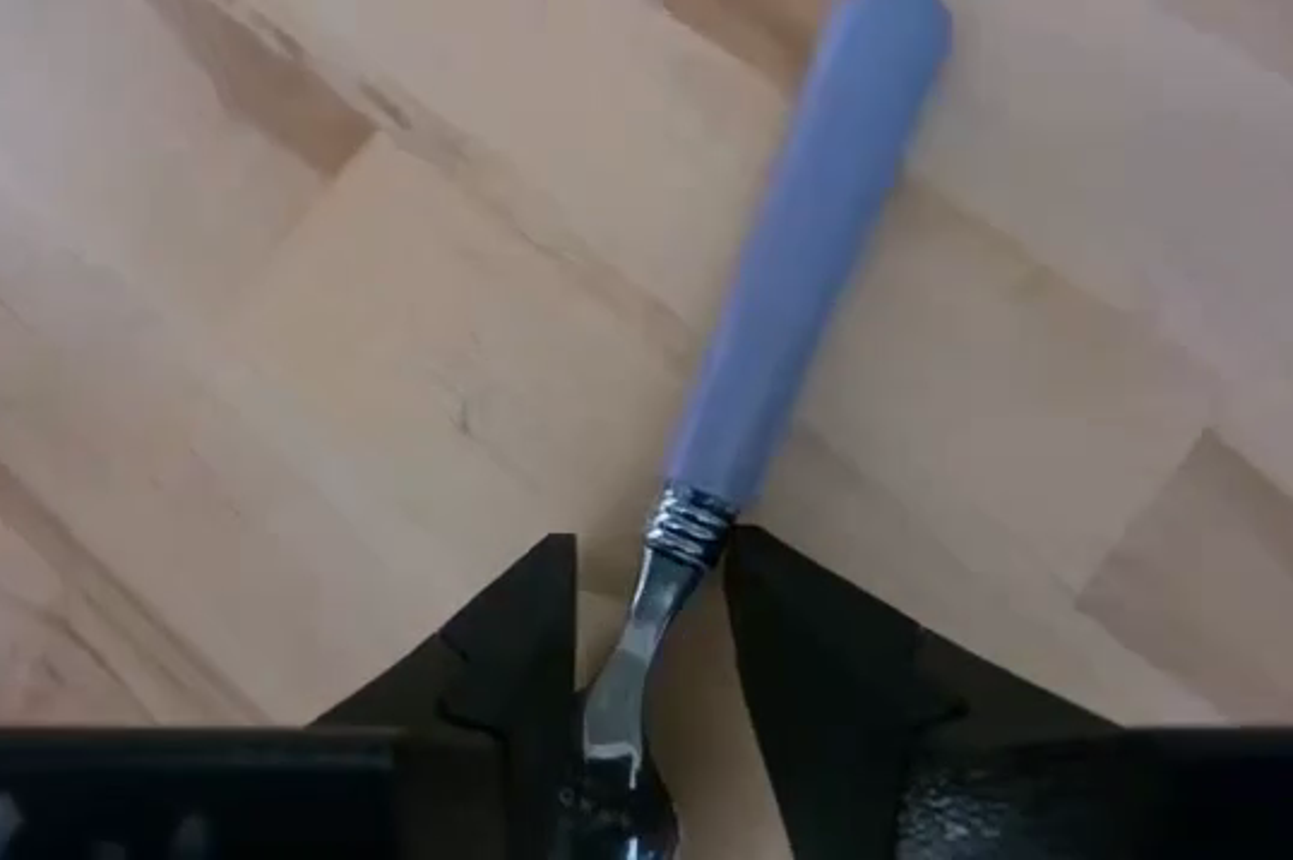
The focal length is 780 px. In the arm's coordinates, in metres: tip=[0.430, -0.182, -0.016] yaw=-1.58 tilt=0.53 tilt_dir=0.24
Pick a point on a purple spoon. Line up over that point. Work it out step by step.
Purple spoon: at (763, 378)
Where the gripper would land: (663, 570)
Error right in the image ≈ 0.014 m
Error up in the image ≈ 0.022 m
Image right, in the arm's axes = (cos(yaw), sin(yaw)) = (cos(-1.58), sin(-1.58)) = (-0.009, -1.000)
Image up, in the arm's axes = (-sin(yaw), cos(yaw)) = (1.000, -0.009)
Move = error right * image right + error up * image up = 0.014 * (-0.009, -1.000) + 0.022 * (1.000, -0.009) = (0.022, -0.014) m
Goal = tip + move = (0.430, -0.182) + (0.022, -0.014) = (0.452, -0.196) m
Length of the move = sqrt(0.022^2 + (-0.014)^2) = 0.026 m
Lined up before the move (within 0.02 m)? 0.026 >= 0.02, so no
